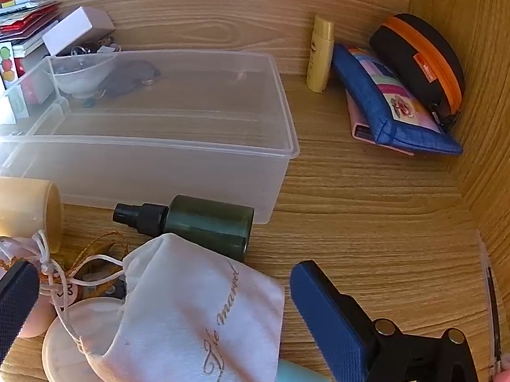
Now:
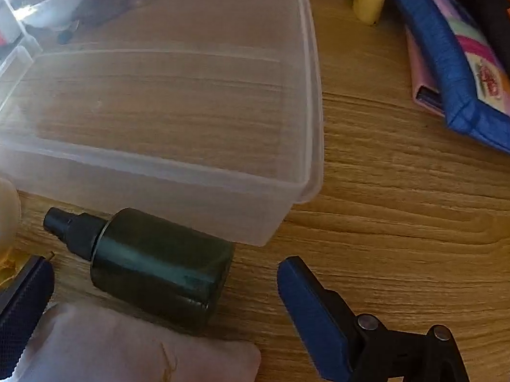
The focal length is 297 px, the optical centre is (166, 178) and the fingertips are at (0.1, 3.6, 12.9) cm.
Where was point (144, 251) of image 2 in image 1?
[199, 217]
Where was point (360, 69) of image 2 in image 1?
[314, 121]
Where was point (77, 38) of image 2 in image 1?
[99, 104]
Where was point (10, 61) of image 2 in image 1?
[48, 114]
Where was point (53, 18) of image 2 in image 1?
[82, 86]
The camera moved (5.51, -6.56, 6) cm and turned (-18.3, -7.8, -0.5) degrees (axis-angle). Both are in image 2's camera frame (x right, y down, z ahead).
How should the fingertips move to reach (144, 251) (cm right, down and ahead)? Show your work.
In image 1: (199, 217)
Lens distortion: small
Corrected for the turn = (199, 217) rotated by (18.3, 7.8, 0.5) degrees = (242, 121)
Parallax in y = 121 - 251 = -130 px
Pixels from centre = 121 - 178 = -57 px
Depth = (focal length · move down - pixels from centre · move ahead) / parallax = (297 · (-6.56) - (-57) · 6) / (-130) = (-1948.32 - (-342)) / (-130) = -1606.32 / (-130) = 12.4 cm
Right of the camera = (x - centre x) · depth / focal length = (144 - 166) · 12.4 / 297 = -0.9 cm
Down from the camera = (y - centre y) · depth / focal length = (251 - 178) · 12.4 / 297 = 3.0 cm
Offset = (right, down, depth) - fingertips = (-0.9, 3.0, 12.4) - (0.1, 3.6, 12.9) = (-1.0, -0.6, -0.5) cm
If I closed now, would that point be between the fingertips? yes
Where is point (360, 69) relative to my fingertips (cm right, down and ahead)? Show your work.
In image 1: (314, 121)
Lens distortion: too large to triangulate
Depth ≈ 18.1 cm
Right of the camera ≈ 15.0 cm
Down from the camera ≈ -8.4 cm
Offset = (right, down, depth) - fingertips = (15.0, -8.4, 18.1) - (0.1, 3.6, 12.9) = (14.9, -12.0, 5.2) cm
If I closed now, would that point be between the fingertips? no
